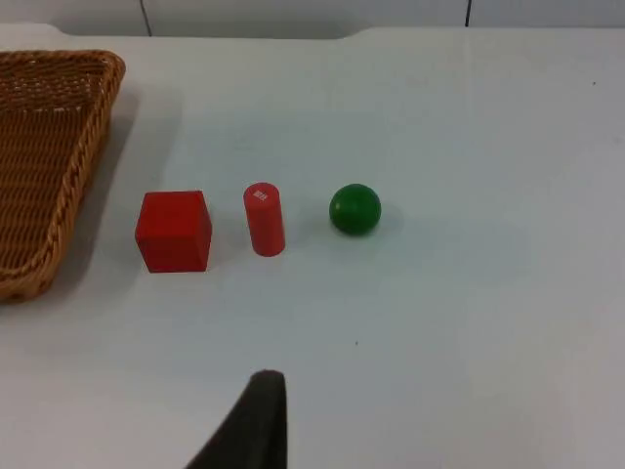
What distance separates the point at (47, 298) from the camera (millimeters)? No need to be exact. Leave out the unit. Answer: 493
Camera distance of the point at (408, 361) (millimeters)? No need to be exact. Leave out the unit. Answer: 438
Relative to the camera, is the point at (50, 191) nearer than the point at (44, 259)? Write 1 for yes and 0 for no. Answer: 0
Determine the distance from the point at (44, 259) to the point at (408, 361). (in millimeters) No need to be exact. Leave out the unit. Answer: 285
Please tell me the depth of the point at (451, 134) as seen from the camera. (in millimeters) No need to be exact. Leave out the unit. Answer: 599
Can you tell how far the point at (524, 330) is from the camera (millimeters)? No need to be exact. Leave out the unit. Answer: 449
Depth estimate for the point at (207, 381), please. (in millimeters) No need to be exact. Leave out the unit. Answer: 436
